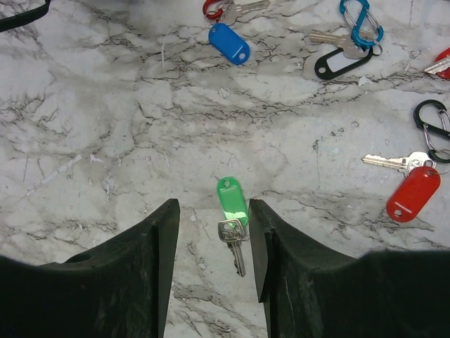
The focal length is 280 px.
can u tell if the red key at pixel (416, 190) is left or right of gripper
From what I can see, right.

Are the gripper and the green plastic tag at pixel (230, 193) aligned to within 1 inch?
no

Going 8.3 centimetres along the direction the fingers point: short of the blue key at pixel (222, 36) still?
yes

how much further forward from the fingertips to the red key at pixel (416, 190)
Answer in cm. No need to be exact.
Approximately 4 centimetres.

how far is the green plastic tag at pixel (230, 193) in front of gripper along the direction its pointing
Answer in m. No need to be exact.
Still 0.06 metres.

